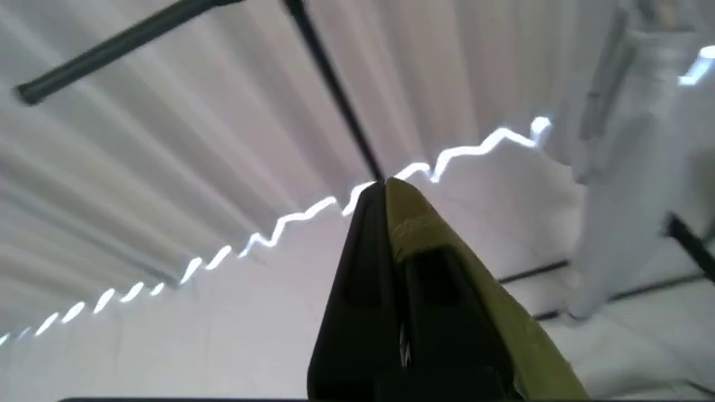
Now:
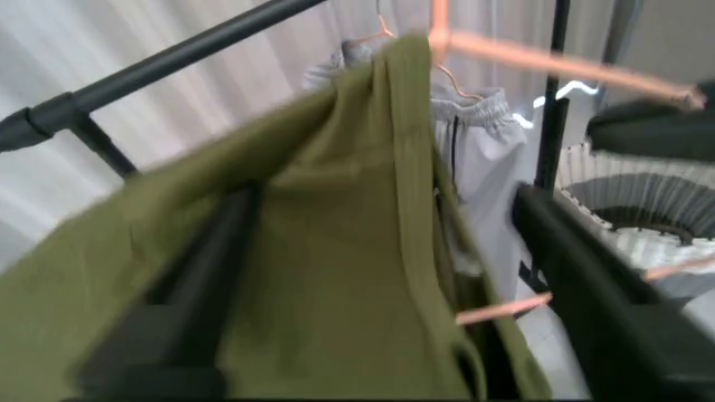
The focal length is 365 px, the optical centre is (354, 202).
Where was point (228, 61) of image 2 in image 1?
out of view
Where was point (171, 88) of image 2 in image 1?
out of view
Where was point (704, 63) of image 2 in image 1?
out of view
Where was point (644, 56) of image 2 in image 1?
out of view
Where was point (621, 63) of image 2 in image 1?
out of view
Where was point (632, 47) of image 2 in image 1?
out of view
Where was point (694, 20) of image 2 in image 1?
out of view
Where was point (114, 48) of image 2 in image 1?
out of view
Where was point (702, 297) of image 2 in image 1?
out of view
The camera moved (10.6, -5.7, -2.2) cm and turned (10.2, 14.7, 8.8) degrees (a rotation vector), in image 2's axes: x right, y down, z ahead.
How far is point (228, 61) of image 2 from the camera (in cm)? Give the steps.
In image 1: out of view, so can't triangulate
Estimated depth ≈ 101.8 cm
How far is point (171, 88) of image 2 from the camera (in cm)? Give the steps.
In image 1: out of view, so can't triangulate
Estimated depth ≈ 101.8 cm
